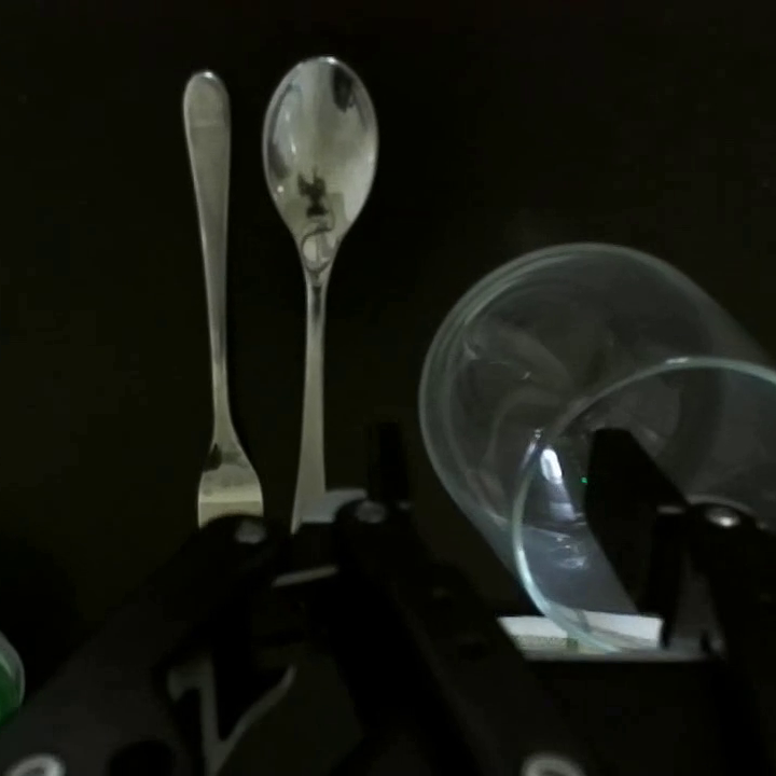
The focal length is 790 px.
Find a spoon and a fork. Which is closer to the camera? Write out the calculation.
Spoon: at (319, 116), depth: about 21.4 cm
Fork: at (229, 488), depth: about 27.3 cm
Depths: 21.4 < 27.3
Closer to the camera: spoon
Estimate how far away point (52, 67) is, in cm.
22.7
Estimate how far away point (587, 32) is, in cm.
22.8
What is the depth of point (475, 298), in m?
0.249
